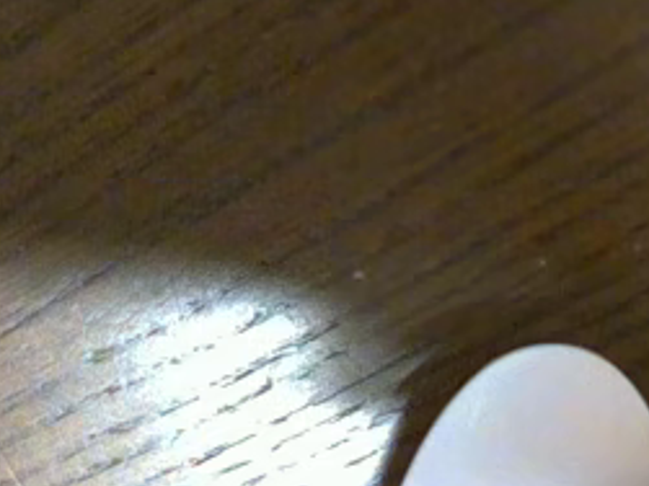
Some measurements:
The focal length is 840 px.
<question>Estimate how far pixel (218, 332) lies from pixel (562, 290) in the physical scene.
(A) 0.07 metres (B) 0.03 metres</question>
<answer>(B)</answer>
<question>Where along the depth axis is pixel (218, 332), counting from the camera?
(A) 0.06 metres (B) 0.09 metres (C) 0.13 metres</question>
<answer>(B)</answer>
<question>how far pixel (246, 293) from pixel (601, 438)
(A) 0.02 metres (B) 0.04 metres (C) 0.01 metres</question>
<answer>(B)</answer>
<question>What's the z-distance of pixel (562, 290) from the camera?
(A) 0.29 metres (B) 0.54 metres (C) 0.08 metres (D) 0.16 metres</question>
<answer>(C)</answer>
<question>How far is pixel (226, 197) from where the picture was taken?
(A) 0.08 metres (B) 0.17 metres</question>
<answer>(A)</answer>
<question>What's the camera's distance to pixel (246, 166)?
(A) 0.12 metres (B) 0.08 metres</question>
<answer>(B)</answer>
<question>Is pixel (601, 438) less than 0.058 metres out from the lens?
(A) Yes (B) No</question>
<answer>(B)</answer>
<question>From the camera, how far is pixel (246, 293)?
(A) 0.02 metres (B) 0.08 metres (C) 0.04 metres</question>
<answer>(B)</answer>
